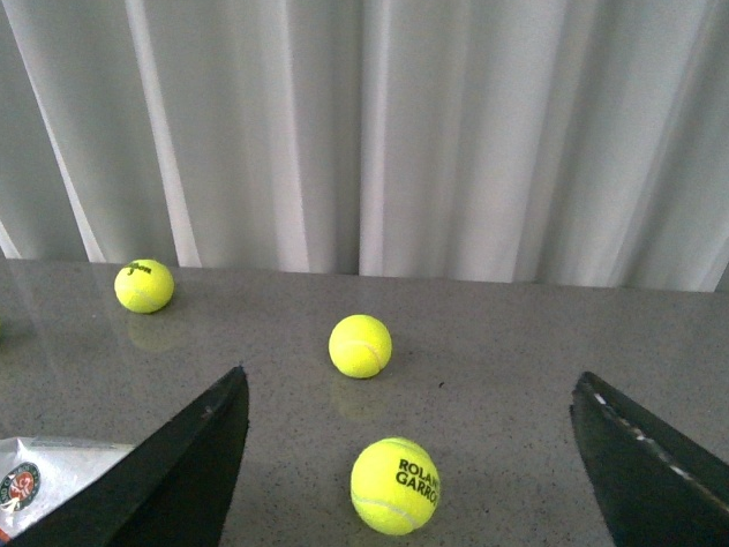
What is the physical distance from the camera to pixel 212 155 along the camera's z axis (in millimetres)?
629

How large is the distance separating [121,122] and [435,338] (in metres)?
0.510

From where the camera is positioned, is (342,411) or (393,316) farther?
(393,316)

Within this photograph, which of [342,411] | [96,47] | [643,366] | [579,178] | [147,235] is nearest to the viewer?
[342,411]

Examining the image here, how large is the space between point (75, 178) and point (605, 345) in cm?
72.4

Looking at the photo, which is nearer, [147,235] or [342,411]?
[342,411]

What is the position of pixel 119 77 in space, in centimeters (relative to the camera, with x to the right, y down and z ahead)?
(-31.7, -25.3, 59.1)

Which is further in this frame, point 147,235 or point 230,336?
point 147,235

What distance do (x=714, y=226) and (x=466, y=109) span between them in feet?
1.263

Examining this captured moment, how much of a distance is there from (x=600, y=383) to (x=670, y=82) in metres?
0.590

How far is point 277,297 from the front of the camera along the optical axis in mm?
640

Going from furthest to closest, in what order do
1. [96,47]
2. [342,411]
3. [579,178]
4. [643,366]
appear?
[579,178] → [96,47] → [643,366] → [342,411]

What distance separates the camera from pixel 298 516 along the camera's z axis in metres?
0.360

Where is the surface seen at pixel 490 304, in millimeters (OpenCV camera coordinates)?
(176, 43, 639)

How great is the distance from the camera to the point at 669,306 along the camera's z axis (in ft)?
2.109

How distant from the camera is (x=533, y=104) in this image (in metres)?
0.554

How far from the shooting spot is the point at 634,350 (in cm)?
55.7

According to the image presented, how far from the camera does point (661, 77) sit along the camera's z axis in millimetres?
534

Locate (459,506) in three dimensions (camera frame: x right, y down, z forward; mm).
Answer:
(78, 191, 372)

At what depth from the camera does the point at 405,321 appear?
0.597m

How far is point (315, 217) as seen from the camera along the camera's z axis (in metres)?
0.653

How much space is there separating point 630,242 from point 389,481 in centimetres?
53.0

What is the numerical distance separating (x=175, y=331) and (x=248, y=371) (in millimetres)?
127
